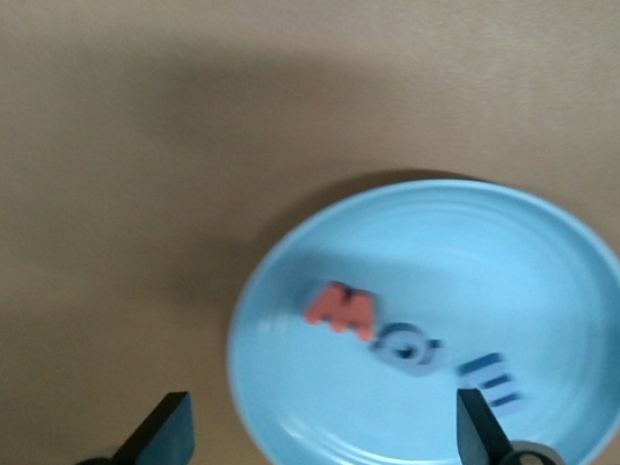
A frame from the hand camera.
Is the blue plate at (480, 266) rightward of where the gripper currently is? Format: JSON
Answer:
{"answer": true}
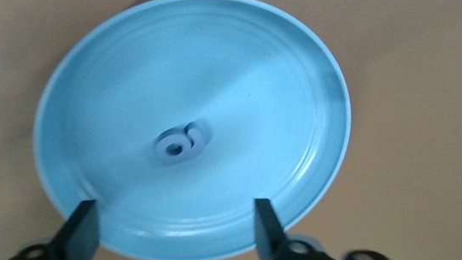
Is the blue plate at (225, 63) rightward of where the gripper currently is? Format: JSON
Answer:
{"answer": true}
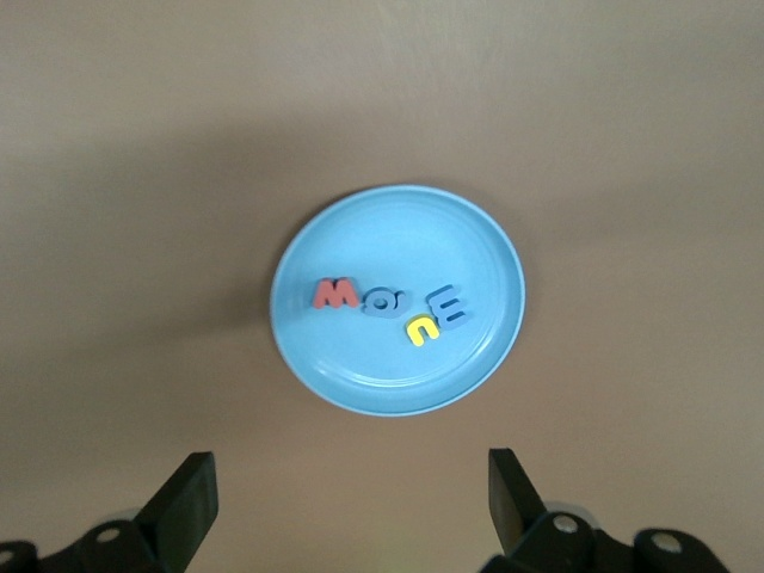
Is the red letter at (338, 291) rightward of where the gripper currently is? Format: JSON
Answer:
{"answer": false}
